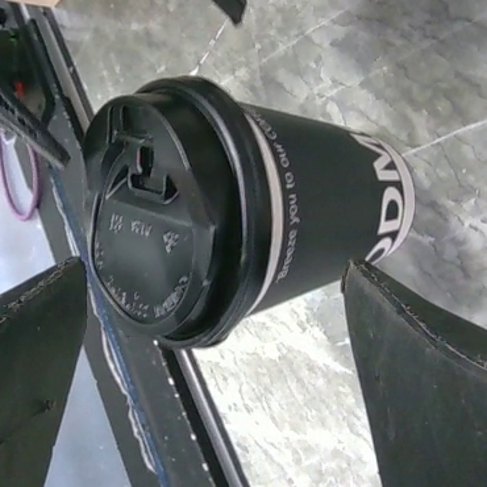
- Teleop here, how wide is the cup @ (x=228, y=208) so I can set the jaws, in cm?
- 10.9 cm
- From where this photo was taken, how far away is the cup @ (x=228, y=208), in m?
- 0.141 m
